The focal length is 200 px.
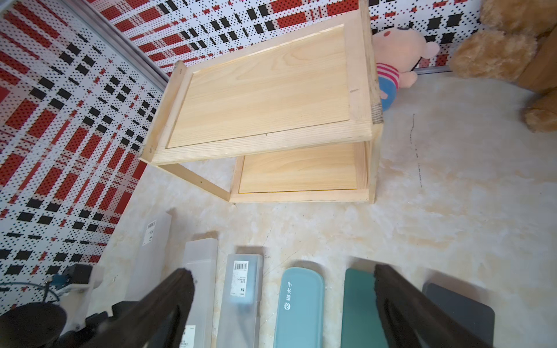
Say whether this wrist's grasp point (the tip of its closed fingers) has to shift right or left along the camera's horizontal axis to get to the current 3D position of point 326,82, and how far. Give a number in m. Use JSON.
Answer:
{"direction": "right", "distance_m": 0.056}

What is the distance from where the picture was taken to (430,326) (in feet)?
0.199

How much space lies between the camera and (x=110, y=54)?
1.951 ft

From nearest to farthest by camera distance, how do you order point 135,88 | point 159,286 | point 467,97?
point 159,286 < point 467,97 < point 135,88

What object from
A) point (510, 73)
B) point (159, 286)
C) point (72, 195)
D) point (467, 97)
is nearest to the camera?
point (159, 286)

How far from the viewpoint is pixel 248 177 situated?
462mm

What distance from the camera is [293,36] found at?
28.2 centimetres

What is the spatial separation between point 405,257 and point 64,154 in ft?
2.710

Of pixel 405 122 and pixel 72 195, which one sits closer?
pixel 405 122

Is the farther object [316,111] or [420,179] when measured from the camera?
[420,179]

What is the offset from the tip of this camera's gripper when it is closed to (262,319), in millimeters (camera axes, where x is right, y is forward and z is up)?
(-32, 254, -197)

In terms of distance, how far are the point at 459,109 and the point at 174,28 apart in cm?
68.7

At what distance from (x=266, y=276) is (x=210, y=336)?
0.147 metres

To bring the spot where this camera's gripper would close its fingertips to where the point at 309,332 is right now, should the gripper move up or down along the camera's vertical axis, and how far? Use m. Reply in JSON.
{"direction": "down", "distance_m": 0.180}

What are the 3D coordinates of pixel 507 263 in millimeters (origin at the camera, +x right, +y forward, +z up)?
(317, 271, -120)

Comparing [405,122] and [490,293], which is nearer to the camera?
[490,293]

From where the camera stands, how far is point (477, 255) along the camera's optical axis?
0.285 meters

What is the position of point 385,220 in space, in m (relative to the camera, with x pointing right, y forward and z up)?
(0.187, 0.344, -0.081)

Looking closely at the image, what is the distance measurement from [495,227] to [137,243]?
2.478 feet

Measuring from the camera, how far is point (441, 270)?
293mm

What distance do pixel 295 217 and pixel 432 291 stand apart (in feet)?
0.760

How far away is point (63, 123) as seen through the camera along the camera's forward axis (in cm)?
51.8

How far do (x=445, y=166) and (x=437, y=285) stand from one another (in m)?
0.188

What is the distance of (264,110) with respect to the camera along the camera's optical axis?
0.835ft

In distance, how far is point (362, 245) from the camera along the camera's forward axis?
1.122 ft

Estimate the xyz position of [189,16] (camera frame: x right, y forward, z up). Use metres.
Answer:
(-0.223, 0.480, 0.356)

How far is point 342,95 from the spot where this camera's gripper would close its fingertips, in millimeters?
191
